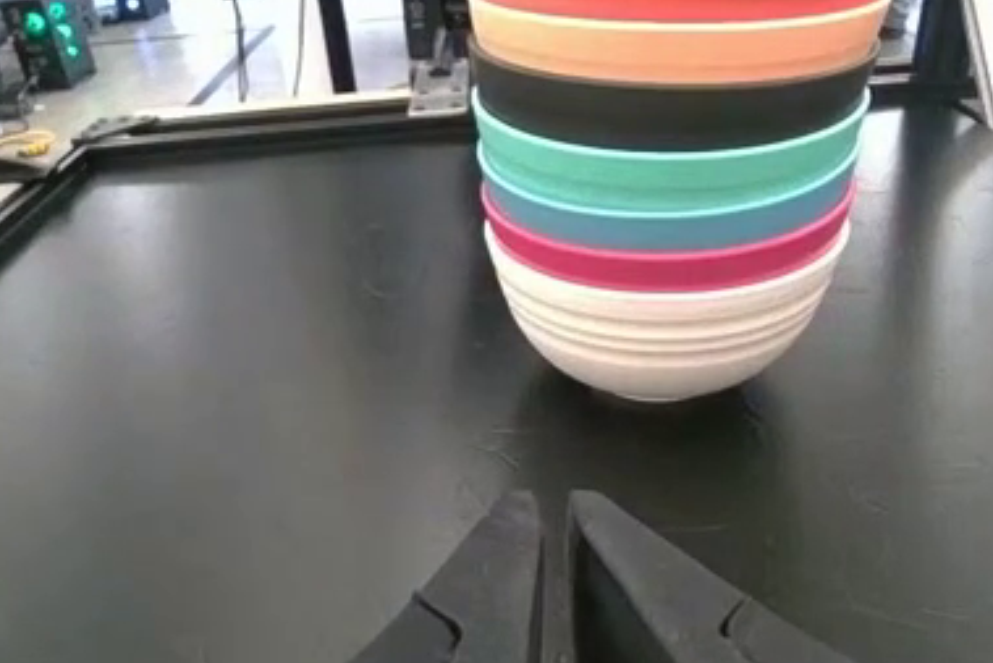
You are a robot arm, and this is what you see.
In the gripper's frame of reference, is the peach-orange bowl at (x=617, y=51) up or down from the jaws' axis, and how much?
Up: 6.4cm.
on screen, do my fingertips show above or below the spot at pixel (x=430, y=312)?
Below.
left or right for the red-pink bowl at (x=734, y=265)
right
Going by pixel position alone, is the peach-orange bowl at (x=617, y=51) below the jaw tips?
No.
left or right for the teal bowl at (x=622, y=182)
right
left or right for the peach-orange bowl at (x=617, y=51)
right
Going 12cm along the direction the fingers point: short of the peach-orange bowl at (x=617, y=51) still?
Yes.
